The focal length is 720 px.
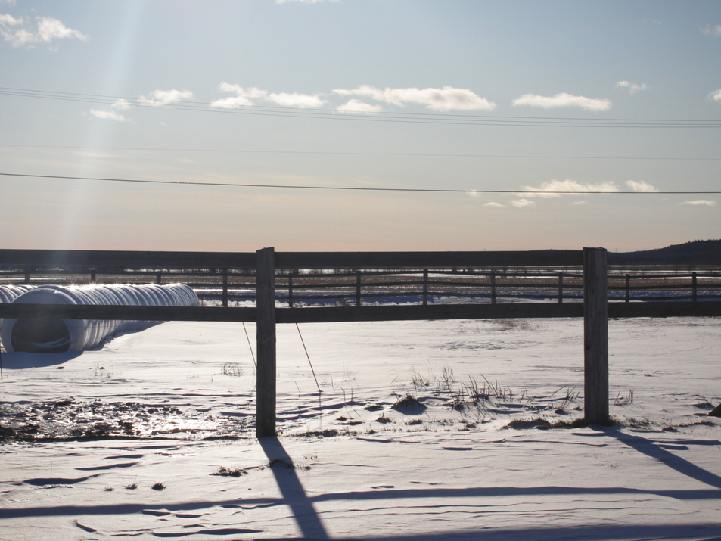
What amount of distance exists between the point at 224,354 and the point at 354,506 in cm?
870

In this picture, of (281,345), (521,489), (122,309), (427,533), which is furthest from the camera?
(281,345)

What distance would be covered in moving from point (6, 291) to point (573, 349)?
1343 centimetres

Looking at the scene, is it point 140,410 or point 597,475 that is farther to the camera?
point 140,410

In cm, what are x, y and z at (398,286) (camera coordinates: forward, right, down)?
(3466, 183, 78)

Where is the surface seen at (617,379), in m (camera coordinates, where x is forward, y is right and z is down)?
(8.51, 3.05, 1.29)

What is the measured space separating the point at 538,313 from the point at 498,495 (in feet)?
6.76

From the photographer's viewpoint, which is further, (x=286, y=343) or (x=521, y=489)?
(x=286, y=343)

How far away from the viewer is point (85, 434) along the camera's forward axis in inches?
206

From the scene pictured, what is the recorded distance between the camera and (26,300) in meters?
12.1

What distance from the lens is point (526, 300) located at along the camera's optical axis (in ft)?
90.5

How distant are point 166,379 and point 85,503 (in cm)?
571

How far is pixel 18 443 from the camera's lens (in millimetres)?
4724

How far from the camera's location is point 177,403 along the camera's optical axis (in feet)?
23.8

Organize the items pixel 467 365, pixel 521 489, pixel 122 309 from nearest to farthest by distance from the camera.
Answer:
pixel 521 489
pixel 122 309
pixel 467 365

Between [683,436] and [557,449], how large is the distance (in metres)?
1.10

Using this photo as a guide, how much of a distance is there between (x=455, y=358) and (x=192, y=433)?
6.19 meters

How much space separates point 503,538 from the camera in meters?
2.94

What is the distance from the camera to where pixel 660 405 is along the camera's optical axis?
6707 millimetres

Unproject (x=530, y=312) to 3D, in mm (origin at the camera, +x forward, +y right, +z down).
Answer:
(5239, 1243, 311)

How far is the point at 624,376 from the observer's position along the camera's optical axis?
8764 millimetres

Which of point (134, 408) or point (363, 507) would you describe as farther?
point (134, 408)

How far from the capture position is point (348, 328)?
1691 cm
